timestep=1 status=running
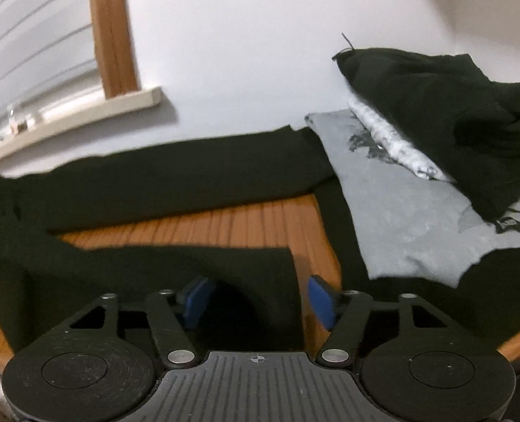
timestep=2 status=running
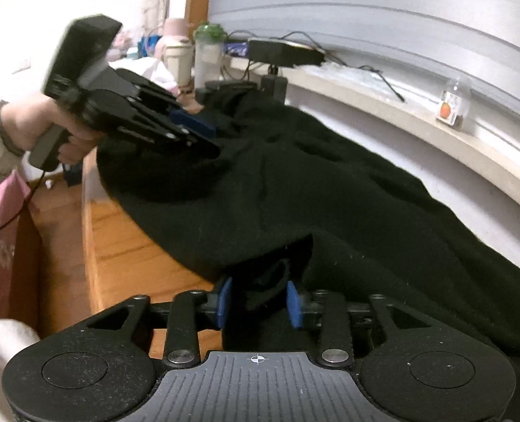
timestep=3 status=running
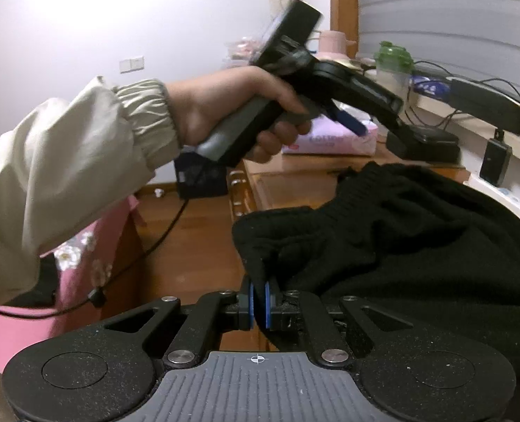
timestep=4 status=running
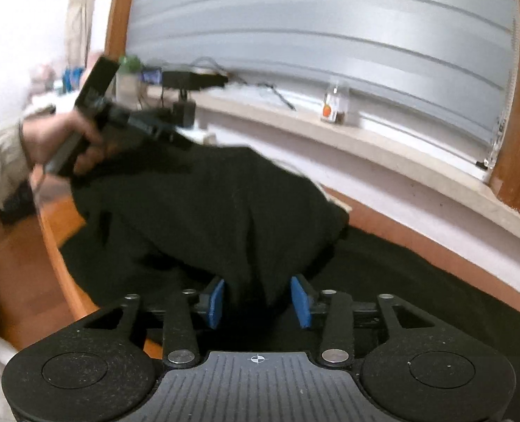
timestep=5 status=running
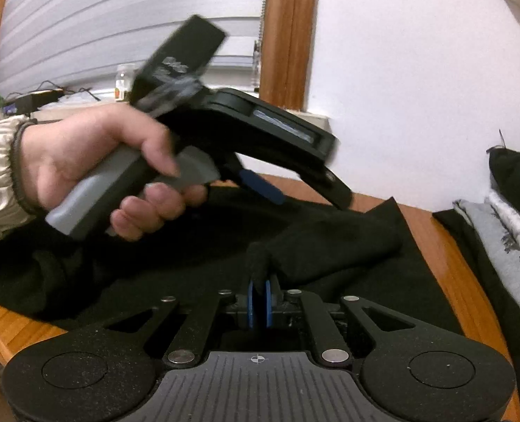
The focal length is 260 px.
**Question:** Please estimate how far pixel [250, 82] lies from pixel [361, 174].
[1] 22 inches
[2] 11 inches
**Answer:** [2] 11 inches

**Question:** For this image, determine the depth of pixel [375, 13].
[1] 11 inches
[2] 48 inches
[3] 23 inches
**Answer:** [1] 11 inches

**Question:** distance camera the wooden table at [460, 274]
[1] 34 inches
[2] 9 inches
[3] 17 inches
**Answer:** [2] 9 inches

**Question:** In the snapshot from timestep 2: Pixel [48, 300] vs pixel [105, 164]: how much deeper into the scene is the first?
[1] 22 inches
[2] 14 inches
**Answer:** [1] 22 inches

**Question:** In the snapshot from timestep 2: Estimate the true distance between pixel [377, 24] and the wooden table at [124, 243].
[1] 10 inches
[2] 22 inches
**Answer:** [2] 22 inches

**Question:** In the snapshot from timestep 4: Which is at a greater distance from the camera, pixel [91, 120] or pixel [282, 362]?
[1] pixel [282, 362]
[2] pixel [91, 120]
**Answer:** [2] pixel [91, 120]

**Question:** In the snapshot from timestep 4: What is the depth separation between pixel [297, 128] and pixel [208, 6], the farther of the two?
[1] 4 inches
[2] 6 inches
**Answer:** [2] 6 inches

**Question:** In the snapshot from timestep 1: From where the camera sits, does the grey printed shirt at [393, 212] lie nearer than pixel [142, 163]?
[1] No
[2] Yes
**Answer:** [2] Yes

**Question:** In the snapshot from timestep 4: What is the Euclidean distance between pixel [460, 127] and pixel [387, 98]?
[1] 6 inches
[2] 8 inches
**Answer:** [1] 6 inches

